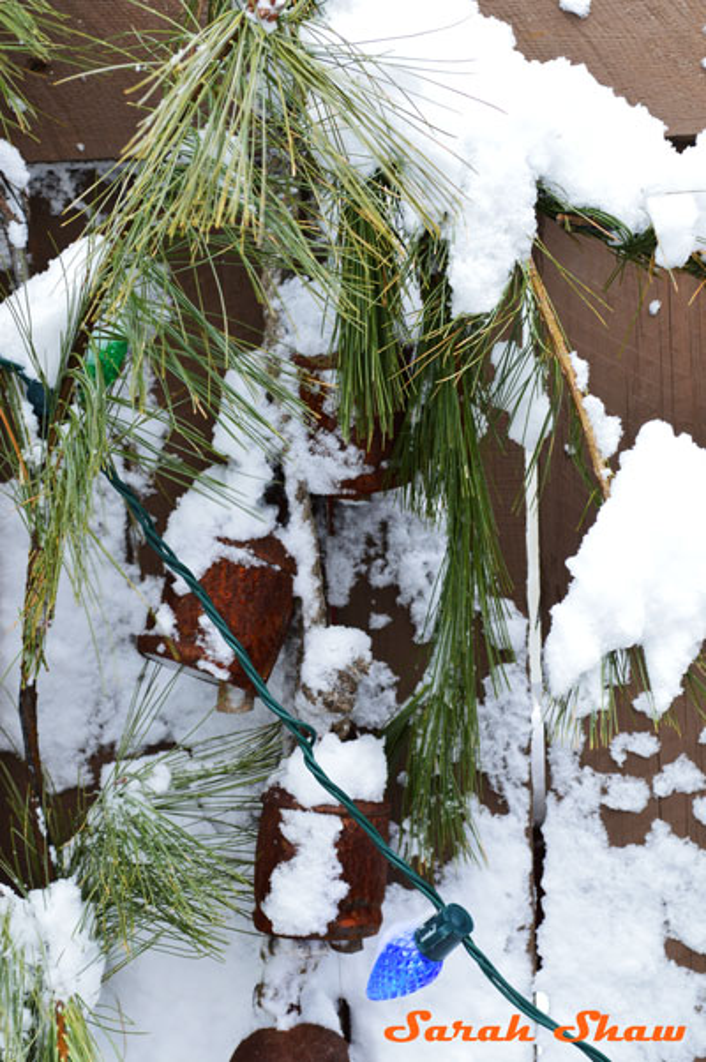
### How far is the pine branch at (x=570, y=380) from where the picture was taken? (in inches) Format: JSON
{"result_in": 28.9}

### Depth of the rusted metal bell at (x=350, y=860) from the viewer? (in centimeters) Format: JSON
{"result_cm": 76.4}

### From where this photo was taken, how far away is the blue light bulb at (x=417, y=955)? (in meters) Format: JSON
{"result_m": 0.741}

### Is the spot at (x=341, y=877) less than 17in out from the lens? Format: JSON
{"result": false}

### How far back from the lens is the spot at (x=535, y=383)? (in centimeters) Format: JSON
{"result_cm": 75.3}

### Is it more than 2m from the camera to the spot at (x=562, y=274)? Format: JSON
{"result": false}

